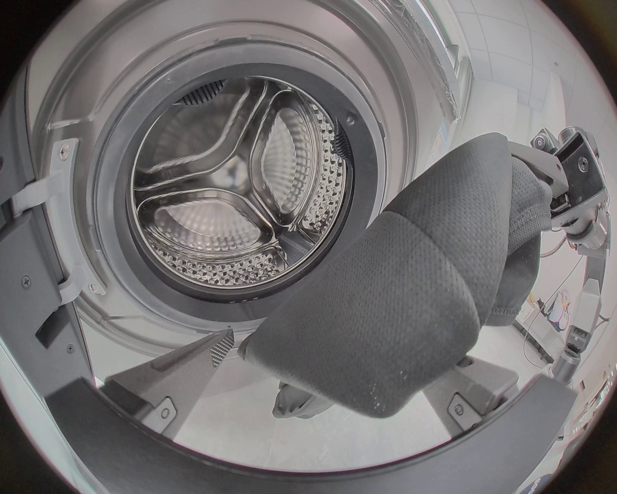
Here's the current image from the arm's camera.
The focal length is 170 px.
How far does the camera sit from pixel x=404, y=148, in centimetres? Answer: 20.5 cm
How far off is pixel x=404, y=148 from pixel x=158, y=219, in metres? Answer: 0.527 m
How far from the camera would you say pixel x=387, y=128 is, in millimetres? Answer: 174 mm
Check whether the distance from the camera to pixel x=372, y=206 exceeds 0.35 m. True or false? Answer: false
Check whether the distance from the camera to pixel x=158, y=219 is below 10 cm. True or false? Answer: false
